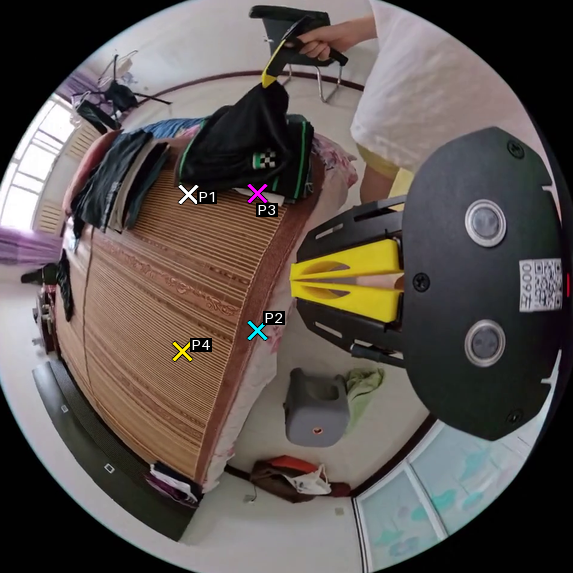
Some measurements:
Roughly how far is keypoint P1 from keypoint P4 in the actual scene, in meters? 0.472 m
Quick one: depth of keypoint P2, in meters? 0.395 m
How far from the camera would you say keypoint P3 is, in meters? 0.356 m
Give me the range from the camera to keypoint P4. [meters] 0.450 m
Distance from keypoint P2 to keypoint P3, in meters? 0.324 m
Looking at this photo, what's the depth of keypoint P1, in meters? 0.407 m
